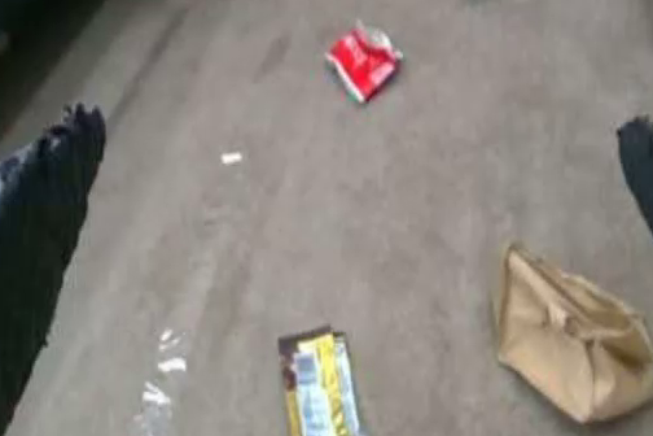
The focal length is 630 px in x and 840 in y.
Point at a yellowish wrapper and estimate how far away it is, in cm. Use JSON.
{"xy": [333, 418], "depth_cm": 64.8}
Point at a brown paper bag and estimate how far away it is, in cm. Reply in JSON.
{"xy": [577, 335], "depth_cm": 56.2}
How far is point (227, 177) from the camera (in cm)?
101.9
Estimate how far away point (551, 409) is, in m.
0.59
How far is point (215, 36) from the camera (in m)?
1.39
